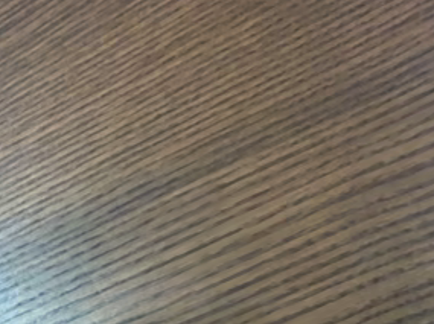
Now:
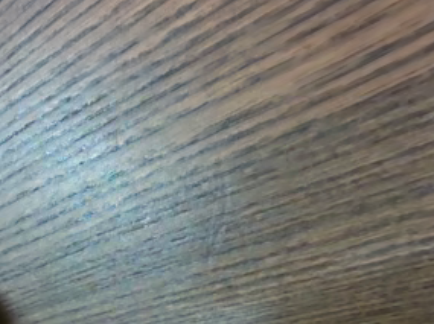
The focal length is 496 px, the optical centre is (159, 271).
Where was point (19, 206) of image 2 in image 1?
out of view
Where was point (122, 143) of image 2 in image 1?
out of view
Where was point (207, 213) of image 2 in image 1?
out of view
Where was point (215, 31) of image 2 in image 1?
out of view
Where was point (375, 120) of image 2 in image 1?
out of view
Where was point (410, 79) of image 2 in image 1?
out of view
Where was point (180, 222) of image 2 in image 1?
out of view
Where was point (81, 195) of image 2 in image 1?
out of view
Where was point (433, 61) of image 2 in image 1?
out of view
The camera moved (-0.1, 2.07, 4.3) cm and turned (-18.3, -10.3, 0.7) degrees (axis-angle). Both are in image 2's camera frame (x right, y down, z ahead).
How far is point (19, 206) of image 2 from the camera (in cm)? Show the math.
Match in image 1: out of view, so can't triangulate
Depth by eye ~ 12.6 cm
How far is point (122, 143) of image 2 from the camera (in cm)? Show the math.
Match in image 1: out of view, so can't triangulate
Depth by eye ~ 10.7 cm
